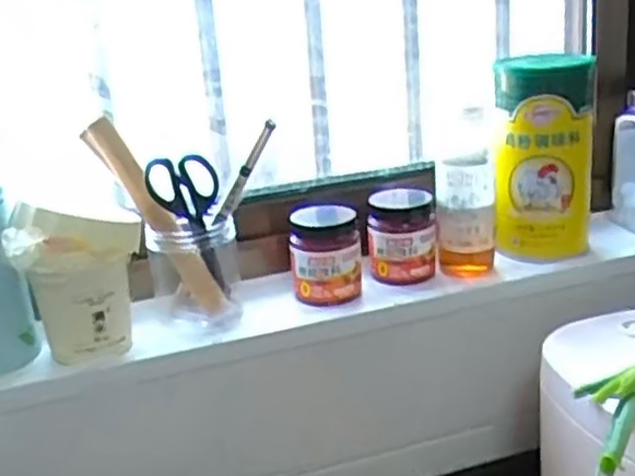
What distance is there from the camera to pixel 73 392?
0.685 m

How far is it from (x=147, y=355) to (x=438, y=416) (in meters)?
0.306

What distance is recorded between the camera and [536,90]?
0.826 metres

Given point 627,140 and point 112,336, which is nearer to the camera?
point 112,336

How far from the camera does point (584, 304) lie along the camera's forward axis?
0.820 metres

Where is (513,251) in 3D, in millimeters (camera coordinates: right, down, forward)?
(205, 14, 839)

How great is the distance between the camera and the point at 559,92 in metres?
0.825

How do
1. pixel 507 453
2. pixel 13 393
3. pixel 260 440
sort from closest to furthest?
1. pixel 13 393
2. pixel 260 440
3. pixel 507 453

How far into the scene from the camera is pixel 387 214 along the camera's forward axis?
77.8 centimetres

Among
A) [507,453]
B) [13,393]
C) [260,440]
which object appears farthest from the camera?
[507,453]

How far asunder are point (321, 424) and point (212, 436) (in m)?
0.106

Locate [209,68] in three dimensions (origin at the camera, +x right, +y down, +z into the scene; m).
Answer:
(-0.120, -0.189, 0.881)

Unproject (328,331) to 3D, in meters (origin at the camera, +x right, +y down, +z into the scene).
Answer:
(0.010, 0.086, 0.730)

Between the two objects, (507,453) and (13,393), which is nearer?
(13,393)

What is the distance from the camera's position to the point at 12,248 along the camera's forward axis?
639mm

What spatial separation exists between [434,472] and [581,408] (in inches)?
9.35

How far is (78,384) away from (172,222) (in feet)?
0.538

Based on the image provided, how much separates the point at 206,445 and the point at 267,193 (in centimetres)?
26.9

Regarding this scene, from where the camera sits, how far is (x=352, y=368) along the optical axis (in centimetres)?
75.6

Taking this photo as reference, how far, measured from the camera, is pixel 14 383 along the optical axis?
675mm

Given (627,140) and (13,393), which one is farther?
(627,140)

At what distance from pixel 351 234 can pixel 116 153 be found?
0.231m

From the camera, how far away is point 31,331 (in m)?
0.706
